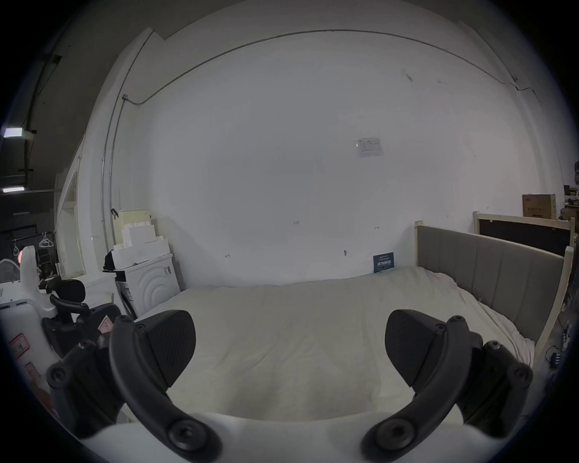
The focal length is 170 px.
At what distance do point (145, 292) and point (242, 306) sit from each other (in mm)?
880

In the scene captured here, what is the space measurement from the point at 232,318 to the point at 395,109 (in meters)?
1.996

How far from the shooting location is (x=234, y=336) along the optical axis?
67.3 cm

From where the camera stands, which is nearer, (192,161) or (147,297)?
(147,297)

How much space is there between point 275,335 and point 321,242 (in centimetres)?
79.0

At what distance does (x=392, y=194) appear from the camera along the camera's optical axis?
116.0 centimetres

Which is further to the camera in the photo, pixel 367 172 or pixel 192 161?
pixel 192 161

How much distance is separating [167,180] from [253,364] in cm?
183.5

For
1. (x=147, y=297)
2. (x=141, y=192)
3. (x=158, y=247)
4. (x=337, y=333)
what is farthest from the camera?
(x=141, y=192)

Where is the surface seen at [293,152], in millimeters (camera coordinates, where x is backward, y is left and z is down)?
(-1251, -35, -624)

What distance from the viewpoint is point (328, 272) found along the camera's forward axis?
1296 millimetres

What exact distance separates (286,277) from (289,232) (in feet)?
1.200

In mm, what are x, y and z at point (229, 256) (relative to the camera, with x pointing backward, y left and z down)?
(-1422, 519, 210)

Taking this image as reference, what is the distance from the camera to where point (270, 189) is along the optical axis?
131.1 cm

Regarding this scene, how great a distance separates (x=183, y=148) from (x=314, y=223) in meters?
1.508

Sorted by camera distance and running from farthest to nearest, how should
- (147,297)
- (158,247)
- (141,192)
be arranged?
(141,192) → (158,247) → (147,297)

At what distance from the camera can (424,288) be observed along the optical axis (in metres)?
0.712

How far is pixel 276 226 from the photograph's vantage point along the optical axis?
133.2cm

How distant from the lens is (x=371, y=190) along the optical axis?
1186 millimetres

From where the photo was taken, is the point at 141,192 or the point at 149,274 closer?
the point at 149,274

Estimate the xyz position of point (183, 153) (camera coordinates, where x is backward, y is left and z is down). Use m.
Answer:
(-1.411, 1.074, -0.800)

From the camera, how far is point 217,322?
2.639ft

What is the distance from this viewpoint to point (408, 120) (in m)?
1.044
